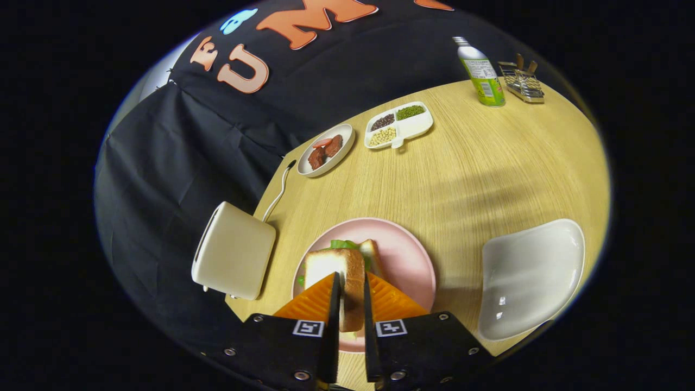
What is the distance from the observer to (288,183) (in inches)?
22.19

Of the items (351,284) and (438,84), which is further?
(438,84)

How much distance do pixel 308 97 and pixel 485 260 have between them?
820mm

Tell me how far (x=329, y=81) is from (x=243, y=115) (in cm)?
60.8

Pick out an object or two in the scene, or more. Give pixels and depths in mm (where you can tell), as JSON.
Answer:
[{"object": "greens", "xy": [342, 244]}, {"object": "pink plate", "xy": [404, 255], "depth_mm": 189}, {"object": "bread slice", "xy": [326, 265], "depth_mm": 148}]

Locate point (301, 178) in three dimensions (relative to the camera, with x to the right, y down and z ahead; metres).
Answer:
(-0.153, -0.080, 0.513)

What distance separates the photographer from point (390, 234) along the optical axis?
21.0 cm

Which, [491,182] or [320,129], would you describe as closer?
[491,182]

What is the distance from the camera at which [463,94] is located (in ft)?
0.942

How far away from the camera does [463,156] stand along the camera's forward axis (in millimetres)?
222

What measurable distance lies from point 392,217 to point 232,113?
3.606 ft

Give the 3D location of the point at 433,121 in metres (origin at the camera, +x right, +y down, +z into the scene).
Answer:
(0.165, -0.190, 0.303)

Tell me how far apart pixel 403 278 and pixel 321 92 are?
0.747 metres

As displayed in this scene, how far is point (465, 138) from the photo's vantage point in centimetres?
23.3

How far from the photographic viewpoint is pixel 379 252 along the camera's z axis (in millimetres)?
214

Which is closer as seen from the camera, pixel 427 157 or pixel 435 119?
pixel 427 157

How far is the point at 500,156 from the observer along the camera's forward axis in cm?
17.8

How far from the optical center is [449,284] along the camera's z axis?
14.8 centimetres
